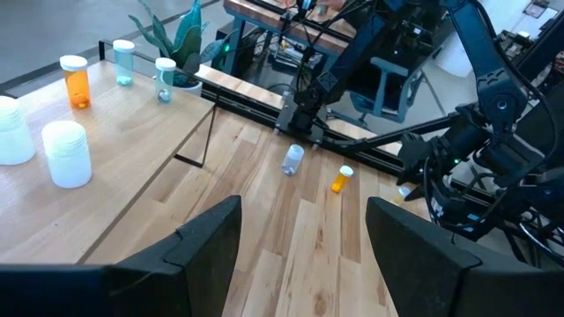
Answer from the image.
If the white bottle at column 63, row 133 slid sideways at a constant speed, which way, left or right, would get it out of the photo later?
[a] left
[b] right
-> b
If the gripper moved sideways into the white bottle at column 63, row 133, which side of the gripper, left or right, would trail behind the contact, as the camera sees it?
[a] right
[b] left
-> a
